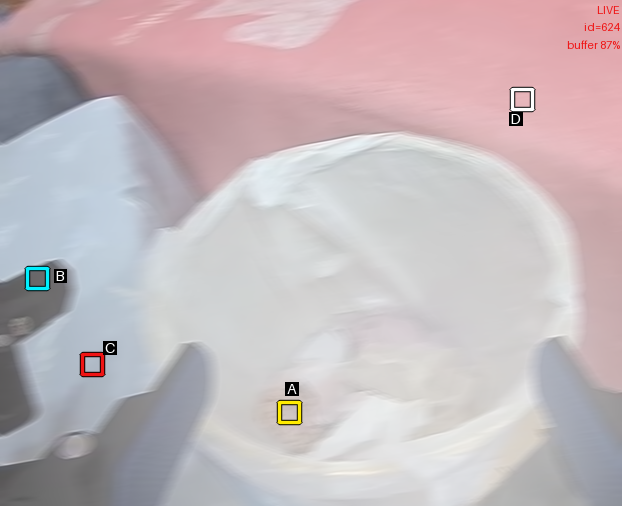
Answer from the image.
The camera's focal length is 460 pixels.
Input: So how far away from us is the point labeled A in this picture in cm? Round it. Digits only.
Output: 39
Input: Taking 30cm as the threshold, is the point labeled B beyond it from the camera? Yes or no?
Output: no
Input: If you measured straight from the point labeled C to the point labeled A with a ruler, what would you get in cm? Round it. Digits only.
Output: 19
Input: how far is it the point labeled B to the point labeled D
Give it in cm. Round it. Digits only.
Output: 32
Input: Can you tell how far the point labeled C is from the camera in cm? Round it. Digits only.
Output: 26
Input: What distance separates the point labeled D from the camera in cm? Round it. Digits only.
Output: 30
